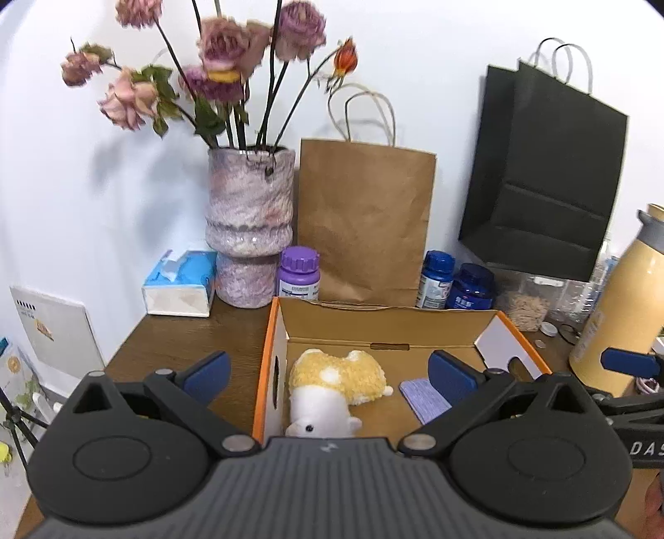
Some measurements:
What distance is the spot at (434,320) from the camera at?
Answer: Approximately 41.9cm.
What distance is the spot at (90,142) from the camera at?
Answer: Approximately 45.5cm.
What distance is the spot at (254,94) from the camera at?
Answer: Approximately 43.5cm.
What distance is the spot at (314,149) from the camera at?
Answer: Approximately 43.0cm.
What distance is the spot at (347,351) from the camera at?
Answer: Approximately 41.7cm.
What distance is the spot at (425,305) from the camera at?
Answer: Approximately 52.7cm.
